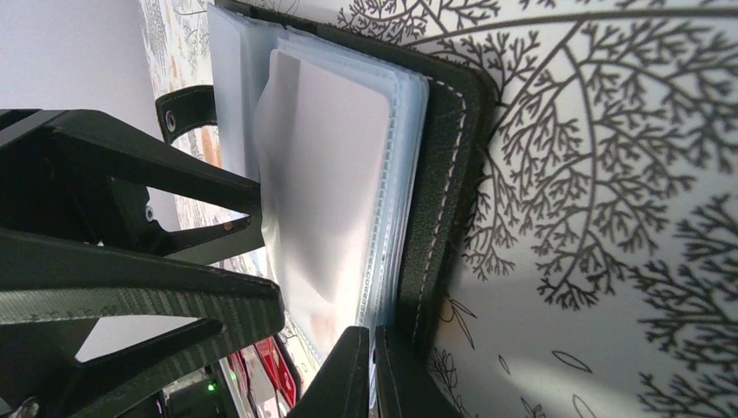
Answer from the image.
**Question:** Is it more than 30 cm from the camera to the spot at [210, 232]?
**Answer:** No

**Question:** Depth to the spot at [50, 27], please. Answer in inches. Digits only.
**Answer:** 19.1

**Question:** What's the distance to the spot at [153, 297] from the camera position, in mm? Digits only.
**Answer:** 83

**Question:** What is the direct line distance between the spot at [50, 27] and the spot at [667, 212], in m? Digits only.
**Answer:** 0.679

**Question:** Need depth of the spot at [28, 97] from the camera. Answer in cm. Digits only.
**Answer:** 50.3

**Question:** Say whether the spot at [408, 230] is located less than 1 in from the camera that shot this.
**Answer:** No

